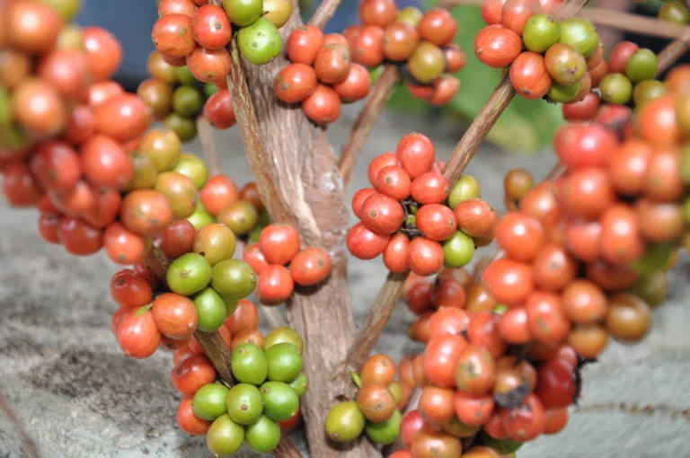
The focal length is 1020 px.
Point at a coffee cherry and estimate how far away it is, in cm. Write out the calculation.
Pixel: (39, 108)
Endpoints: (18, 85), (59, 131)
Apparent span = √((59 - 18)² + (131 - 85)²) = 62 px
Actual span ≈ 1.4 cm
Distance from the camera = focal length · actual span / apparent span = 1020 · 1.4 / 62 = 23.0 cm
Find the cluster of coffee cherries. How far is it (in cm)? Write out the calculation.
Pixel: (246, 394)
Endpoints: (189, 434), (295, 331)
Apparent span = √((295 - 189)² + (434 - 331)²) = 148 px
Actual span ≈ 4.6 cm
Distance from the camera = focal length · actual span / apparent span = 1020 · 4.6 / 148 = 31.7 cm
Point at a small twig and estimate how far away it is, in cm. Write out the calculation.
Pixel: (370, 330)
Endpoints: (343, 393), (402, 273)
Apparent span = √((402 - 343)² + (393 - 273)²) = 134 px
Actual span ≈ 4.6 cm
Distance from the camera = focal length · actual span / apparent span = 1020 · 4.6 / 134 = 35.0 cm
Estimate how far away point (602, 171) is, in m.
0.24
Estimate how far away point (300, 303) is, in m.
0.37
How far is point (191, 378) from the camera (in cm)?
32.1
